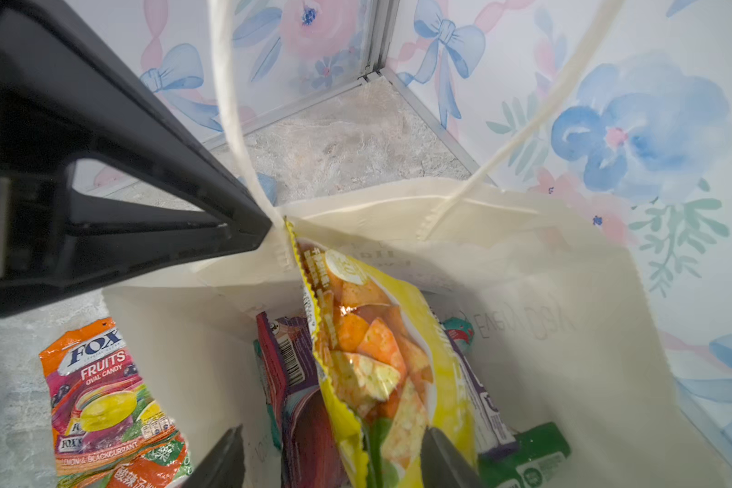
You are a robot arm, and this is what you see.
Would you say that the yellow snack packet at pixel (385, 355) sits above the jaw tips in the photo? Yes.
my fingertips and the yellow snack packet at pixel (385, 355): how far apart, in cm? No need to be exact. Approximately 4 cm.
